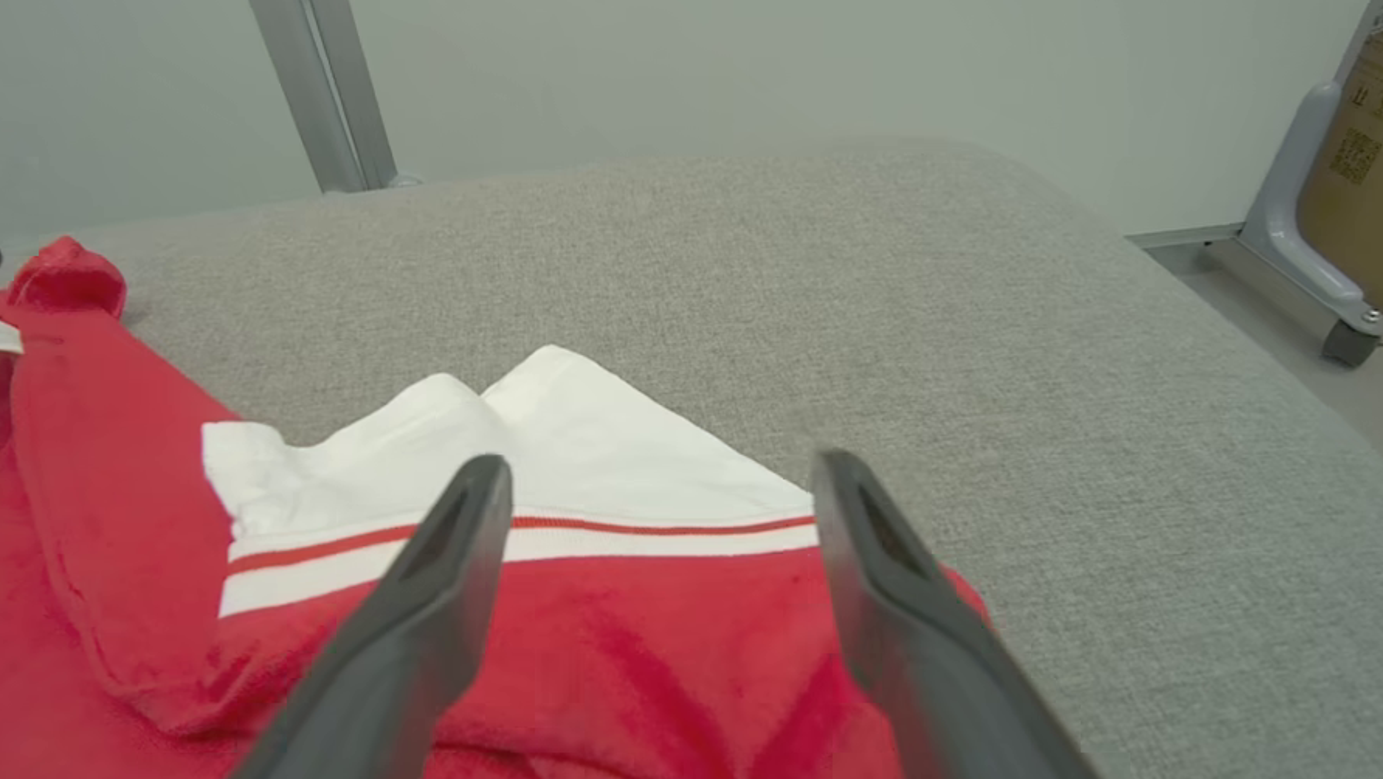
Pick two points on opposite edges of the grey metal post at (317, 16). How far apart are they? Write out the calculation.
Physical span ≈ 6.9 cm
Endpoints: (262, 34), (349, 7)
Span in pixels = √((349 - 262)² + (34 - 7)²) = 91 px
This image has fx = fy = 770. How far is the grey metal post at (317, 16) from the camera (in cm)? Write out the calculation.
Depth = focal length × physical span / span in pixels = 770 × 6.9 / 91 = 58.4 cm
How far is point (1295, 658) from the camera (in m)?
0.184
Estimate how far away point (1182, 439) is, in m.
0.239
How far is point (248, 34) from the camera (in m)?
0.568
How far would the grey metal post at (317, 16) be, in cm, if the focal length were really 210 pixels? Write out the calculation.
Depth = focal length × physical span / span in pixels = 210 × 6.9 / 91 = 15.9 cm
